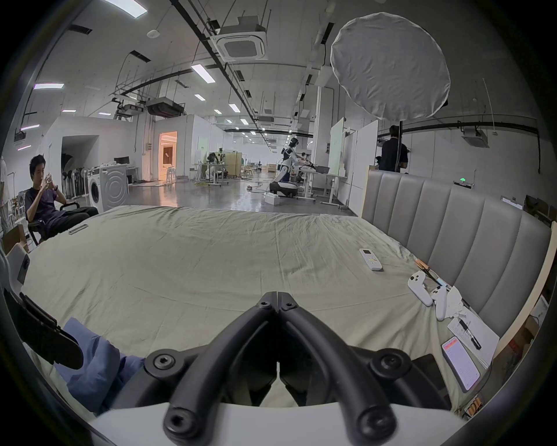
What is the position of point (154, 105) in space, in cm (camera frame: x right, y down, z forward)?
(-490.8, -462.8, 412.7)

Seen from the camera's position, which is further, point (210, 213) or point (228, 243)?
point (210, 213)

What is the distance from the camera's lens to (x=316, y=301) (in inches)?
14.32

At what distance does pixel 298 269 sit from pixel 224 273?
0.221m

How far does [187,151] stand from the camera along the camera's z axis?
19.545ft

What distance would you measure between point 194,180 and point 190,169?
56.6cm

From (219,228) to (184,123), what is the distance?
754.2 cm

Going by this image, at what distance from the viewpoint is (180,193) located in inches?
158.65

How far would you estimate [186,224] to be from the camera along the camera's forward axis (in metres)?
0.727

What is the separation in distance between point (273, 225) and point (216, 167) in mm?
6017

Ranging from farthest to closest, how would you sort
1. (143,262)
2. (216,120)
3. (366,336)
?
(216,120), (143,262), (366,336)

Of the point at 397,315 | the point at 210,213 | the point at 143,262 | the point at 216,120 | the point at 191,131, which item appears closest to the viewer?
the point at 397,315

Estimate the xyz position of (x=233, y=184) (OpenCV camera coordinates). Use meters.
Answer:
(-1.609, -1.368, 5.578)

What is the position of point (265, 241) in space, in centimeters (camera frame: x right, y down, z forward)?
(-5.1, 7.2, 65.3)

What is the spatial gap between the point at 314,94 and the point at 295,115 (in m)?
1.315

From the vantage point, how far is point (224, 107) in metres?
6.084

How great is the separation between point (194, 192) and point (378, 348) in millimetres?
4856

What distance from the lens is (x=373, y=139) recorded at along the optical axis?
2203mm

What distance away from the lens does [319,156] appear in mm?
5384

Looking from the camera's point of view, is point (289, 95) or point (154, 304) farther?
point (289, 95)

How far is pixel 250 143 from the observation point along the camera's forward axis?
6.609 meters

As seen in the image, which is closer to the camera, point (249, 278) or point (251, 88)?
point (249, 278)

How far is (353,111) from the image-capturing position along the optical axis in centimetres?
531.3
